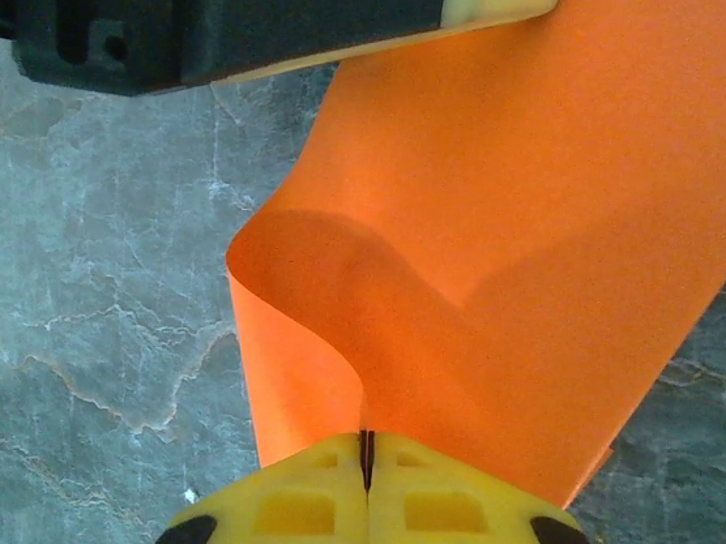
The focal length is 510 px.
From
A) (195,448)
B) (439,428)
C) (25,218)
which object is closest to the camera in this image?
(439,428)

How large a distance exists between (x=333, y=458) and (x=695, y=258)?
0.213 feet

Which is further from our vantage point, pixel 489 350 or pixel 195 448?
pixel 195 448

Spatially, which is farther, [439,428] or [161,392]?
[161,392]

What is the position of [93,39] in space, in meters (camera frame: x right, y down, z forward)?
(-0.037, -0.032, 0.069)

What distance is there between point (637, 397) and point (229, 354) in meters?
0.104

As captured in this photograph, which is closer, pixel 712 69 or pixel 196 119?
pixel 712 69

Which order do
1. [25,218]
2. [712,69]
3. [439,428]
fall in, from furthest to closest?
[25,218], [439,428], [712,69]

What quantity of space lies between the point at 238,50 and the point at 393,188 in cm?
4.3

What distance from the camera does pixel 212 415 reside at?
15.1 cm

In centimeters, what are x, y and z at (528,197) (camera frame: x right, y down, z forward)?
(2.8, -1.3, 8.6)

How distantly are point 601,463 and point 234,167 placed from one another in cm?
11.6

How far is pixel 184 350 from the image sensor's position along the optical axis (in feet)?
0.517

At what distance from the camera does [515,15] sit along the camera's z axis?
79mm

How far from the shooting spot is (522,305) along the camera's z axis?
0.087 meters

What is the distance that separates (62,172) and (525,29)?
0.184 m

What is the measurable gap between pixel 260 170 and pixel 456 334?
2.99 inches

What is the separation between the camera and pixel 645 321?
0.270 feet

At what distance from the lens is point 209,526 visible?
6.3 centimetres

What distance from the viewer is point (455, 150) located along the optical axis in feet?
0.306

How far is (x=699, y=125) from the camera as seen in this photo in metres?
0.074

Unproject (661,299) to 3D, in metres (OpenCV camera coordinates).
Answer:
(0.048, 0.004, 0.081)

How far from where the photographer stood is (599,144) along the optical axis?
0.261 ft
